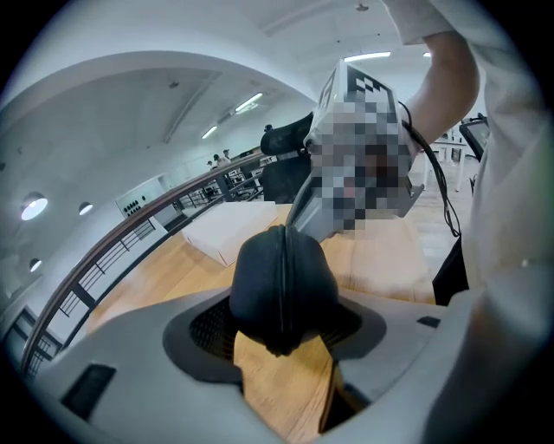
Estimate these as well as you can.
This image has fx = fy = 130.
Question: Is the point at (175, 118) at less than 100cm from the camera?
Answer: No

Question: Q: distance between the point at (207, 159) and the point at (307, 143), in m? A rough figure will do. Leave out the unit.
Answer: 6.32

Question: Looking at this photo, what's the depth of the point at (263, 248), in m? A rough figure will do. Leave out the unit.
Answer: 0.09

